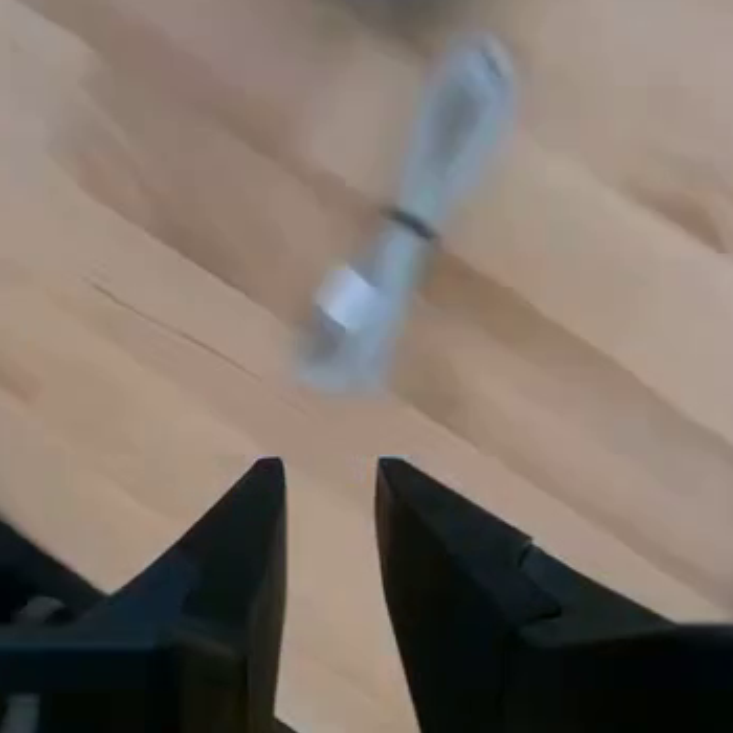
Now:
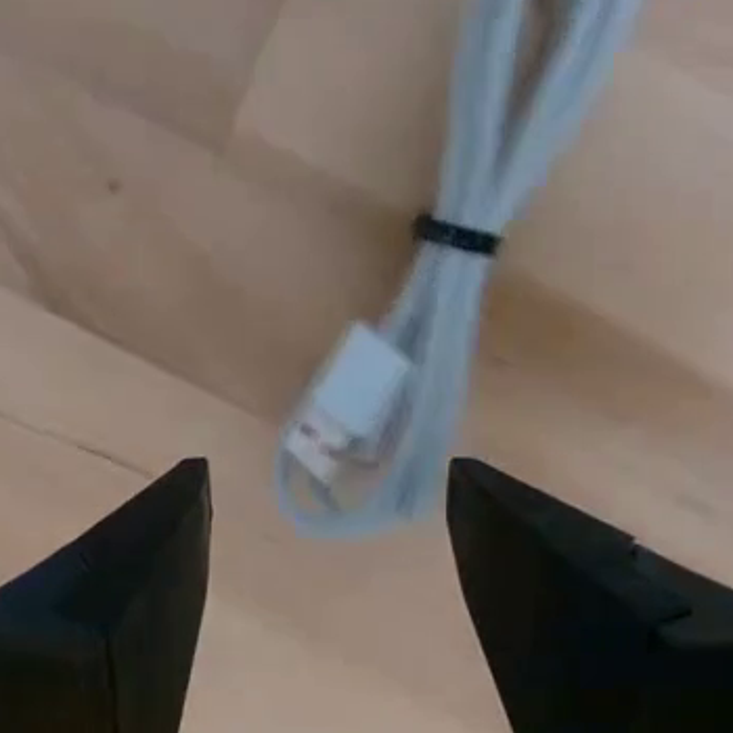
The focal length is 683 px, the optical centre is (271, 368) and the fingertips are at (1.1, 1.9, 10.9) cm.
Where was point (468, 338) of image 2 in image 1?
[407, 280]
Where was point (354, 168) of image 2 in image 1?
[358, 179]
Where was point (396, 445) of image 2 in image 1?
[367, 337]
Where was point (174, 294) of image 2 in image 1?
[243, 239]
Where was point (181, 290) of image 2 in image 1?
[247, 237]
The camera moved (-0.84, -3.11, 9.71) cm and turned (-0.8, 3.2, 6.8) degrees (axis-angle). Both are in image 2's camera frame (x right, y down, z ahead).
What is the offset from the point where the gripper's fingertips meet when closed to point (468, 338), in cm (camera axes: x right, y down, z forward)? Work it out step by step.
In image 1: (407, 280)
Lens distortion: small
Without the rotation = (407, 280) rotated by (0.8, -3.2, -6.8) degrees = (356, 258)
Parallax in x = 356 - 468 = -112 px
Pixels from centre = 356 - 271 = 85 px
Depth = (focal length × move right - pixels from centre × move ahead) / parallax = (683 × (-0.84) - 85 × 9.71) / (-112) = (-573.72 - 825.35) / (-112) = -1399.07 / (-112) = 12.5 cm
Right of the camera = (x - centre x) × depth / focal length = (468 - 271) × 12.5 / 683 = 3.6 cm
Down from the camera = (y - centre y) × depth / focal length = (338 - 368) × 12.5 / 683 = -0.5 cm
From the fingertips = (right, down, depth) - fingertips = (3.6, -0.5, 12.5) - (1.1, 1.9, 10.9) = (2.5, -2.4, 1.6) cm
Would the fingertips close on that exact spot? no
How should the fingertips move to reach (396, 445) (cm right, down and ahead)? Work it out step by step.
In image 1: (367, 337)
Lens distortion: small
Without the rotation = (367, 337) rotated by (0.8, -3.2, -6.8) degrees = (324, 319)
Parallax in y = 319 - 445 = -126 px
Pixels from centre = 319 - 368 = -49 px
Depth = (focal length × move down - pixels from centre × move ahead) / parallax = (683 × (-3.11) - (-49) × 9.71) / (-126) = (-2124.13 - (-475.79)) / (-126) = -1648.34 / (-126) = 13.1 cm
Right of the camera = (x - centre x) × depth / focal length = (396 - 271) × 13.1 / 683 = 2.4 cm
Down from the camera = (y - centre y) × depth / focal length = (445 - 368) × 13.1 / 683 = 1.5 cm
From the fingertips = (right, down, depth) - fingertips = (2.4, 1.5, 13.1) - (1.1, 1.9, 10.9) = (1.3, -0.4, 2.2) cm
Would the fingertips close on that exact spot? no
